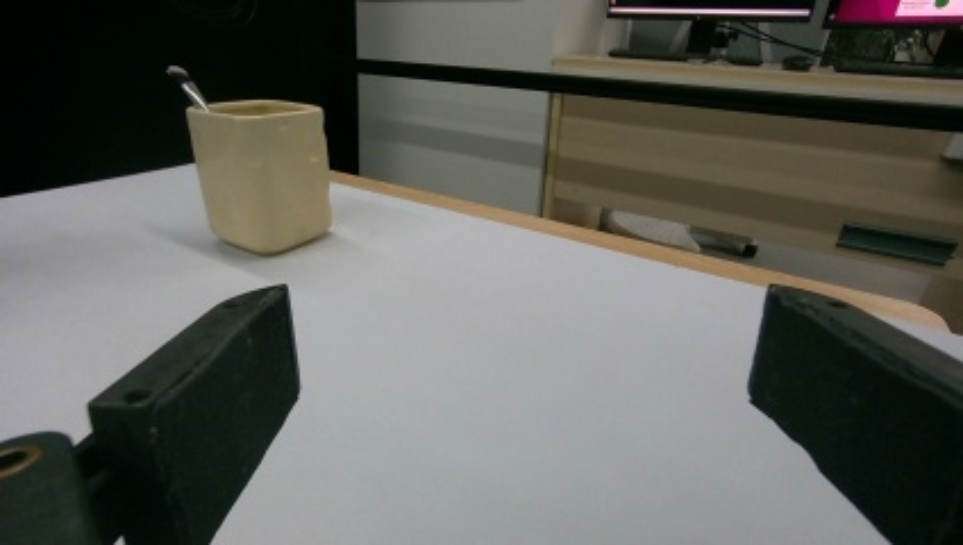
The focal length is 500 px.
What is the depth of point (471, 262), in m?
0.402
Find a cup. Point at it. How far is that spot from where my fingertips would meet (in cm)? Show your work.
Where the fingertips would meet: pixel (519, 301), depth: about 11.2 cm
Cup: pixel (260, 144), depth: about 35.3 cm
Ahead = object depth - fingertip depth = 35.3 - 11.2 = 24.1 cm
Right of the fingertips: about -16.7 cm
Down from the fingertips: about -9.8 cm
Distance = sqrt(ahead^2 + right^2 + down^2) = sqrt(24.1^2 + (-16.7)^2 + (-9.8)^2) = 30.9 cm
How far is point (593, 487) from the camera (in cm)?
20.2
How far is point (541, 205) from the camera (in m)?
1.605
